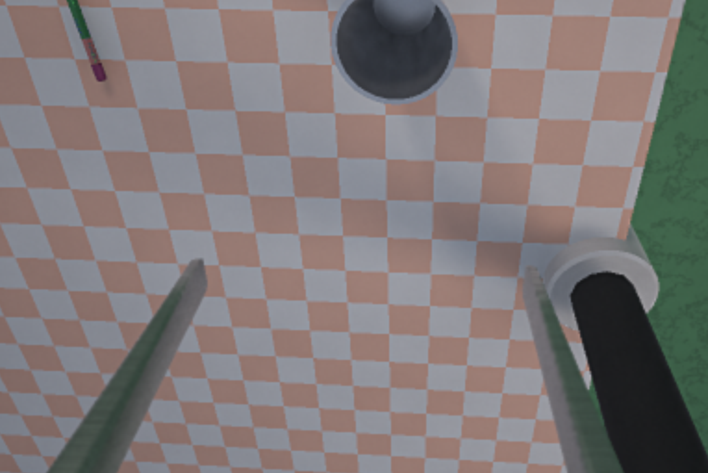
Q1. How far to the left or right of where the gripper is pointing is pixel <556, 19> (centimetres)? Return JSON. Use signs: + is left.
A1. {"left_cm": -10.5}

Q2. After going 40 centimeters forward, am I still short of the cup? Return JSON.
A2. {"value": false}

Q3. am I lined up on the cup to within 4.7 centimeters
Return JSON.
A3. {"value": true}

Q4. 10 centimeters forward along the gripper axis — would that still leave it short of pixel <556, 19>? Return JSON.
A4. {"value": true}

